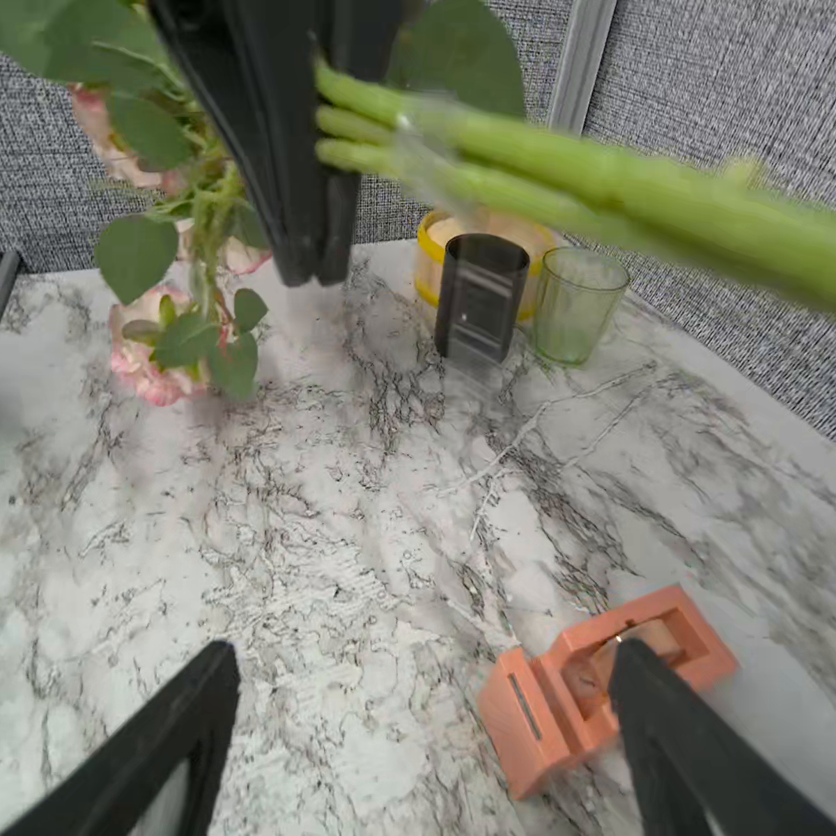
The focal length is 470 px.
Q: After mirroring the image left-to-right, which would appear higher, the orange tape dispenser or the green cup near (577, 304)?
A: The green cup
Q: Which edge of the image, left or right, is the gripper closer to than the orange tape dispenser is?
A: Left
Q: Would packing the orange tape dispenser away shrink the tally of items left of the gripper in the camera's view?
A: No
Q: Suppose a depth-based mist overlay is applied to the picture. Which of the orange tape dispenser or the green cup near (577, 304) would be hidden less by the mist?
A: The orange tape dispenser
Q: A rangefinder aimed at the green cup near (577, 304) accidentally measured the orange tape dispenser instead. Is the resulting reading for the green cup near (577, 304) too low or too high?
A: Too low
